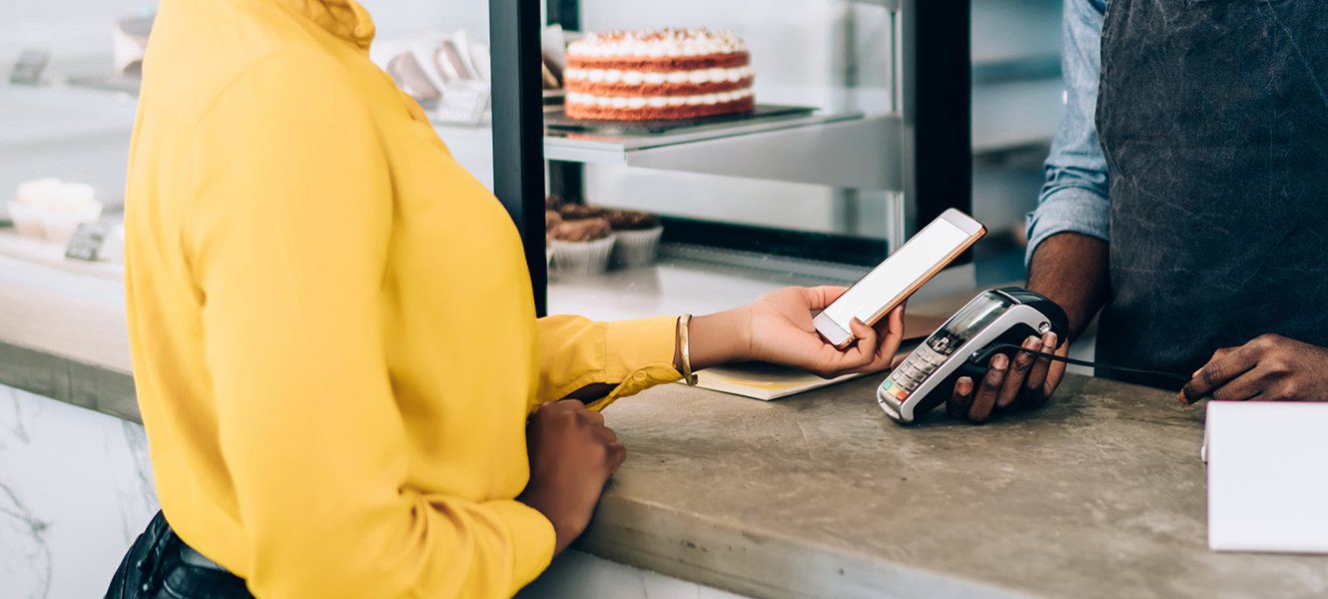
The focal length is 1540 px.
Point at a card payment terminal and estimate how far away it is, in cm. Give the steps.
Location: (966, 348)
Edges: (881, 405), (1045, 298)
Span in the image = √((1045 - 881)² + (405 - 298)²) = 196 px
True span ≈ 16.1 cm
Distance from the camera = focal length × true span / span in the image = 1540 × 16.1 / 196 = 126.5 cm
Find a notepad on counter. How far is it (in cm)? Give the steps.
Location: (795, 378)
Edges: (696, 384), (943, 322)
Span in the image = √((943 - 696)² + (384 - 322)²) = 255 px
True span ≈ 23.6 cm
Distance from the camera = focal length × true span / span in the image = 1540 × 23.6 / 255 = 142.5 cm
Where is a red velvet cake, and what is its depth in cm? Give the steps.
Location: (658, 76)
Edges: (564, 79), (751, 72)
Span in the image = √((751 - 564)² + (79 - 72)²) = 187 px
True span ≈ 22.5 cm
Distance from the camera = focal length × true span / span in the image = 1540 × 22.5 / 187 = 185.3 cm
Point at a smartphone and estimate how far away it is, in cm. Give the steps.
Location: (898, 276)
Edges: (821, 334), (973, 218)
Span in the image = √((973 - 821)² + (334 - 218)²) = 191 px
True span ≈ 15.9 cm
Distance from the camera = focal length × true span / span in the image = 1540 × 15.9 / 191 = 128.2 cm
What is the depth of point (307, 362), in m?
0.935
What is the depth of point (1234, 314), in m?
1.399
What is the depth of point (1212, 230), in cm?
138.1
